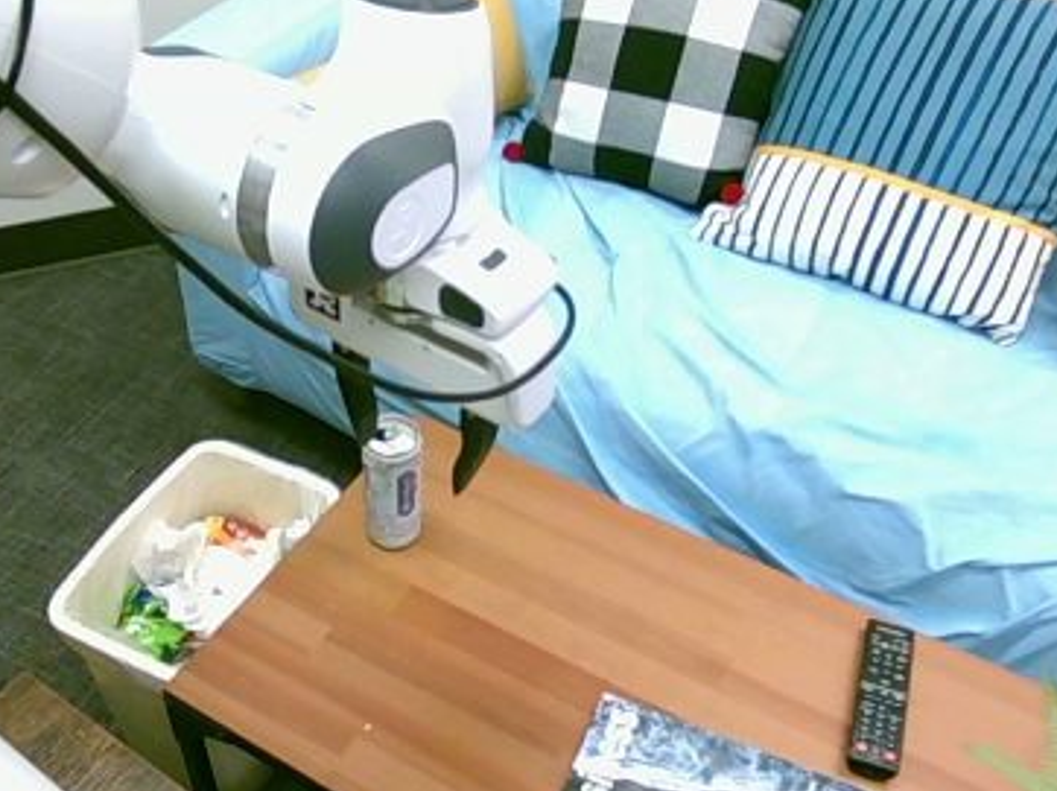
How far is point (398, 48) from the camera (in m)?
0.569
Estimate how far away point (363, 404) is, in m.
0.827
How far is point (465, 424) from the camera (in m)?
0.766
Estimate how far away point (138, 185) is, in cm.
59.3
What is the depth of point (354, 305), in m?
0.755
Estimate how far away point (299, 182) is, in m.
0.553
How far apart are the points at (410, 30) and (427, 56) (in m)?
0.015
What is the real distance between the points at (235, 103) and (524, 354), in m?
0.222
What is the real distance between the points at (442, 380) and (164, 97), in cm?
37.3
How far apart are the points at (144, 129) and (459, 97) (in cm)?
25.4
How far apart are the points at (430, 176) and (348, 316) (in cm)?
20.5
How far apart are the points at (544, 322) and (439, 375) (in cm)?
8.3
